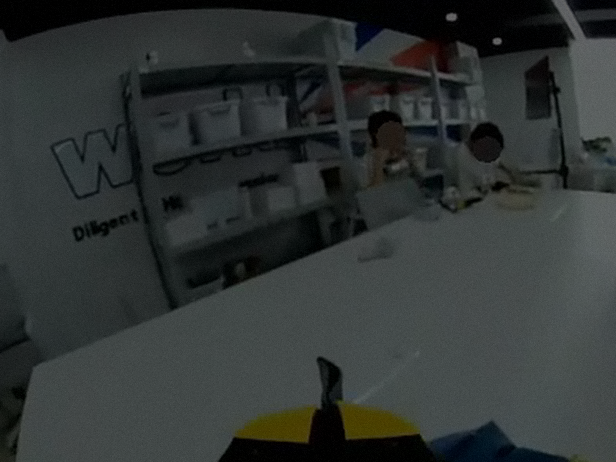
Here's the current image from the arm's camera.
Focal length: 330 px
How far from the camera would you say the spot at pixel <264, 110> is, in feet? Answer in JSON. {"result_ft": 7.1}
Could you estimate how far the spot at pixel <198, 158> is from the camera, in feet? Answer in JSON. {"result_ft": 8.3}
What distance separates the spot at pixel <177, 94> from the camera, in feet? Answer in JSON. {"result_ft": 7.8}
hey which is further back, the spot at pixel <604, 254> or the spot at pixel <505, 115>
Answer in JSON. {"result": "spot at pixel <505, 115>"}
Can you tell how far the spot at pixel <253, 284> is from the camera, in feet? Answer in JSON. {"result_ft": 3.2}
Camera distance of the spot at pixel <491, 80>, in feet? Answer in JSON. {"result_ft": 15.0}
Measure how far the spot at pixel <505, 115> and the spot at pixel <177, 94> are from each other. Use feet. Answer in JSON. {"result_ft": 15.4}
